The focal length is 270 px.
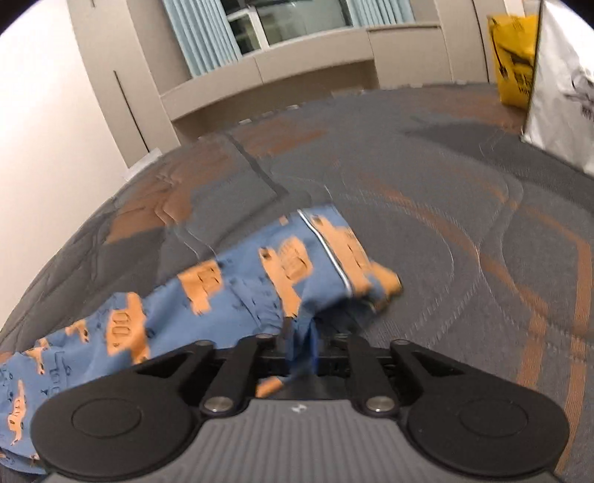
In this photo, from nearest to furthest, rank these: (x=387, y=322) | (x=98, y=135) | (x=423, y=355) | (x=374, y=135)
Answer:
(x=423, y=355), (x=387, y=322), (x=374, y=135), (x=98, y=135)

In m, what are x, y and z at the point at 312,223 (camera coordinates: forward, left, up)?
(0.242, -0.009, 0.030)

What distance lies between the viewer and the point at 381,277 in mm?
188

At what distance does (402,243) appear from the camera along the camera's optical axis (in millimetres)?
230

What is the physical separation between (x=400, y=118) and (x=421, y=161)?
0.283 metres

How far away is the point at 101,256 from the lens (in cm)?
43.0

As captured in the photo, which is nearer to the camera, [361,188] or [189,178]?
[361,188]

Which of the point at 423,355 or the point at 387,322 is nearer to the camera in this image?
the point at 423,355

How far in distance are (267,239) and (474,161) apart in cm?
30.3

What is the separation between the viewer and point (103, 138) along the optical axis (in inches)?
59.98

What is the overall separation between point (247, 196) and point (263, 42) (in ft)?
6.935

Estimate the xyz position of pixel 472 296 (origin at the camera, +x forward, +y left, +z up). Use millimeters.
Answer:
(167, -121, -28)

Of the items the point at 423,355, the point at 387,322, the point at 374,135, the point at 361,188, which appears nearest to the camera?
the point at 423,355

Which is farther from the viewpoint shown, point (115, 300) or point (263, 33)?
point (263, 33)

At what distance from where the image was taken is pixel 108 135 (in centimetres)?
157.5

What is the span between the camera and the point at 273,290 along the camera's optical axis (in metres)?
0.208

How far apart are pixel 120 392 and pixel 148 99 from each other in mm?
2048

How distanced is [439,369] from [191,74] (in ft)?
8.048

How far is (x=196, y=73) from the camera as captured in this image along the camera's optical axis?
5.579 feet

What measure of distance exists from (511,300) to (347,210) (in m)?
0.193

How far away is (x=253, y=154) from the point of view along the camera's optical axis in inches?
23.59

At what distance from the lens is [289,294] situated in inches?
7.65

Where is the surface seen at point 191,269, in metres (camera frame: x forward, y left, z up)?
(0.290, 0.124, -0.013)
